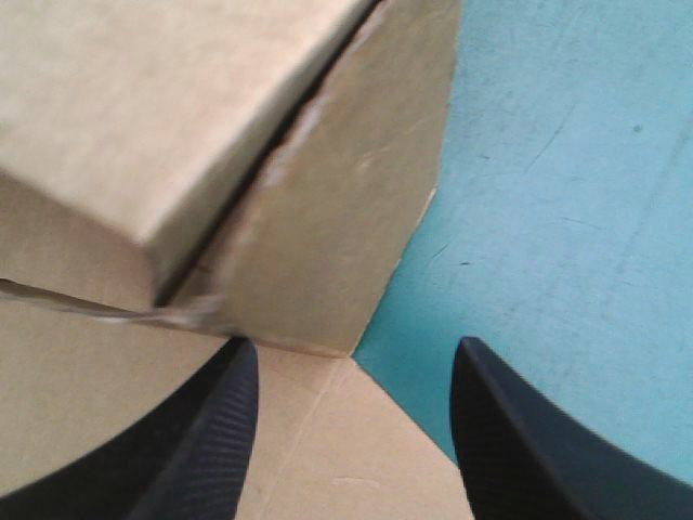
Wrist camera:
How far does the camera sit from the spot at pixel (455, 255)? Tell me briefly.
The z-distance from the camera to the spot at pixel (455, 255) is 0.268 m.

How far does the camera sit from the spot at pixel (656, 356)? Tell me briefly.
The z-distance from the camera to the spot at pixel (656, 356) is 0.249 m.

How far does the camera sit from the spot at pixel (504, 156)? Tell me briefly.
The z-distance from the camera to the spot at pixel (504, 156) is 0.271 m.

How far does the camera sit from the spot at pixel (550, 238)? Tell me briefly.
The z-distance from the camera to the spot at pixel (550, 238) is 0.263 m.

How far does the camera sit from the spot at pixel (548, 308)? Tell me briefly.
The z-distance from the camera to the spot at pixel (548, 308) is 0.258 m.

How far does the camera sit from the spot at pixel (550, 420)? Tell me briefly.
The z-distance from the camera to the spot at pixel (550, 420) is 0.084 m.

